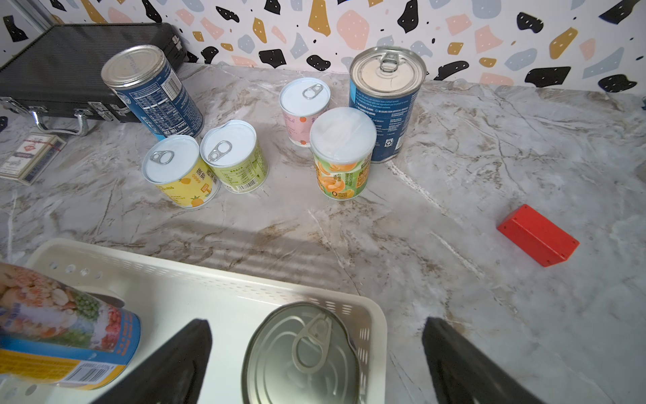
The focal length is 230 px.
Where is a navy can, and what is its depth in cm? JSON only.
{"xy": [138, 73], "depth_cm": 30.4}
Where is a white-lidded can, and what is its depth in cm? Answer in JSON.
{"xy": [229, 147], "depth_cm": 29.4}
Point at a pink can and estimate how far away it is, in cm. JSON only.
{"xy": [303, 97], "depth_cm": 32.9}
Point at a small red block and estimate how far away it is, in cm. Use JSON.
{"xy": [548, 244], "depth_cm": 23.7}
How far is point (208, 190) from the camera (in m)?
0.322
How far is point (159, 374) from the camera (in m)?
0.068
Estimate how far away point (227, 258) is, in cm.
29.0
